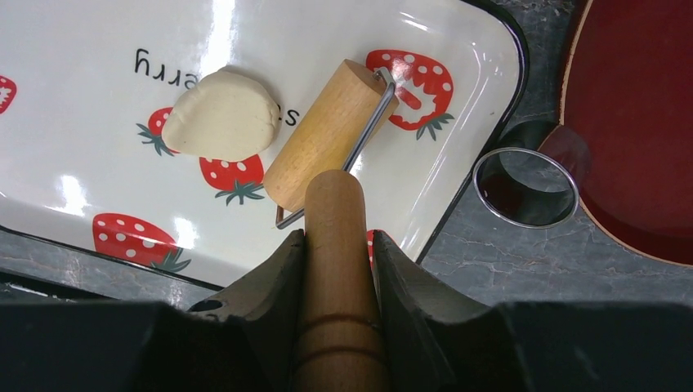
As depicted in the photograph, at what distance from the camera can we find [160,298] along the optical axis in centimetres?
33.1

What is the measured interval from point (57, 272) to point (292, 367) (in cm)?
33.9

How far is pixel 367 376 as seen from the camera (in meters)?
0.090

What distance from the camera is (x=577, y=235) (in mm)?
278

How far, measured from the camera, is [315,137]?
0.672ft

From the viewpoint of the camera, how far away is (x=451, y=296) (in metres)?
0.080

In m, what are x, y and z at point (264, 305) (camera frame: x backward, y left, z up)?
(-0.073, 0.017, -0.022)

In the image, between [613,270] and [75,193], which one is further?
[613,270]

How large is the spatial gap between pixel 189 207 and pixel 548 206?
0.841 ft

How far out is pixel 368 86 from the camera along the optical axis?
0.611ft

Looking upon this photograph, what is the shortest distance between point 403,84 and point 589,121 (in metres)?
0.124

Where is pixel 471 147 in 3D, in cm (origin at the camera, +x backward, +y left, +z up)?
(-23.5, -8.5, 3.3)

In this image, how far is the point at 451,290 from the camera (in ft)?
0.276

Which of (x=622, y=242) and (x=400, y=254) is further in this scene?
(x=622, y=242)

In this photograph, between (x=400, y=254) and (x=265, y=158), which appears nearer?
(x=400, y=254)

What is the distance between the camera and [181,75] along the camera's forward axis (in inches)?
8.83

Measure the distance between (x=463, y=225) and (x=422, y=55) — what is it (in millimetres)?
135
